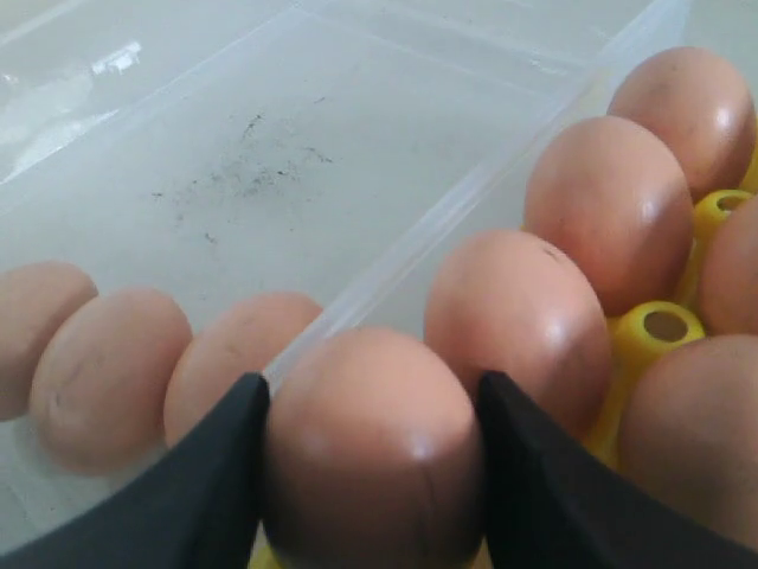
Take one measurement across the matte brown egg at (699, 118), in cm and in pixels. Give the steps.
Real size ~ 4.5 cm
Edge pixels: (644, 62), (747, 167)
Apparent size = sqrt((747 - 644)**2 + (167 - 62)**2) = 147 px
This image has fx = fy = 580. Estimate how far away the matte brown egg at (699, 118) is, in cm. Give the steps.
Depth = focal length * real size / apparent size = 580 * 4.5 / 147 = 17.8 cm
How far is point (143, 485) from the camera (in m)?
0.078
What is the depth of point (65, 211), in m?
0.286
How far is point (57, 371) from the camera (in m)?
0.164
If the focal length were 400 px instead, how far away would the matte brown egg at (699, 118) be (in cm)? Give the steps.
Depth = focal length * real size / apparent size = 400 * 4.5 / 147 = 12.2 cm
